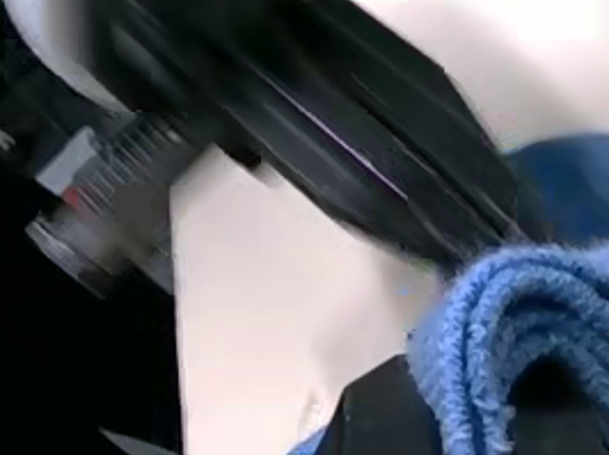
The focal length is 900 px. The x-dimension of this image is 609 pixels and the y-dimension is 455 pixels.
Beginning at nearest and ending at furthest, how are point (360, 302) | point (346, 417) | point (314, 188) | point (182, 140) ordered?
point (346, 417), point (314, 188), point (182, 140), point (360, 302)

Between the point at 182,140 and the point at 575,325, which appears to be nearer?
the point at 575,325

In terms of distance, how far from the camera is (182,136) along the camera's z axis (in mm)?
181

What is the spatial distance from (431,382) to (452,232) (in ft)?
0.20

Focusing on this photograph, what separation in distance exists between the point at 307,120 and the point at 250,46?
17 millimetres

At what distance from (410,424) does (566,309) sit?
0.02 meters

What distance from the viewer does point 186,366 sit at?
280 millimetres

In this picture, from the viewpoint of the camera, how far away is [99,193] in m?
0.18

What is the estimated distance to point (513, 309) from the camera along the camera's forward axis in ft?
0.25

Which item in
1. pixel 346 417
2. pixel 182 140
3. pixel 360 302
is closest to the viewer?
pixel 346 417

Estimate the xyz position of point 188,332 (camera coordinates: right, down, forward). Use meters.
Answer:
(-0.037, 0.034, 0.288)

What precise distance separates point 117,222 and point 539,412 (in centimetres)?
12.0

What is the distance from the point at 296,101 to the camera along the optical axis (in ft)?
0.48

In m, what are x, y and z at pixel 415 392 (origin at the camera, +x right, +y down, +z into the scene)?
(0.010, 0.014, 0.077)

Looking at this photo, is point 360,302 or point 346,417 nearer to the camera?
point 346,417

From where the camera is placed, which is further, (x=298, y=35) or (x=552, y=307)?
(x=298, y=35)

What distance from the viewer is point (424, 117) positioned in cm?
14.2

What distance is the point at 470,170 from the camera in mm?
137

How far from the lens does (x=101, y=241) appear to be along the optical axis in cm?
17.7

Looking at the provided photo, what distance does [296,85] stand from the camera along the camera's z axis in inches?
5.86

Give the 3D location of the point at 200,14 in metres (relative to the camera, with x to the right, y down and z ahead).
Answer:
(-0.017, -0.035, 0.155)

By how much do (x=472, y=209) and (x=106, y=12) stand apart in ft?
0.25

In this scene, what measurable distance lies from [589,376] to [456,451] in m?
0.02
